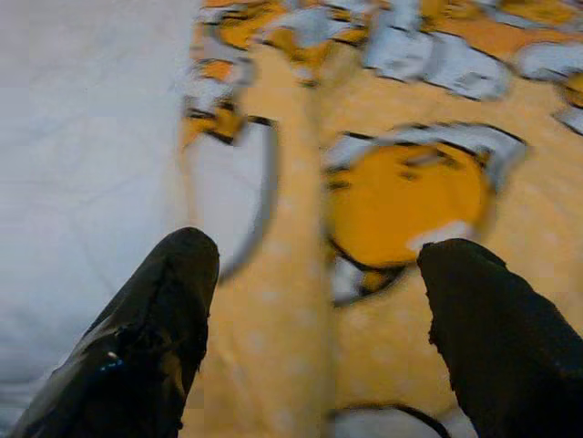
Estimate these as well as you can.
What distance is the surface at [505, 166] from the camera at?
30.2 centimetres

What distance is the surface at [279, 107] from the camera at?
26.3 centimetres

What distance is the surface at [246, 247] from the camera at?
21.9 centimetres

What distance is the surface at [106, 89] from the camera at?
40.4 centimetres

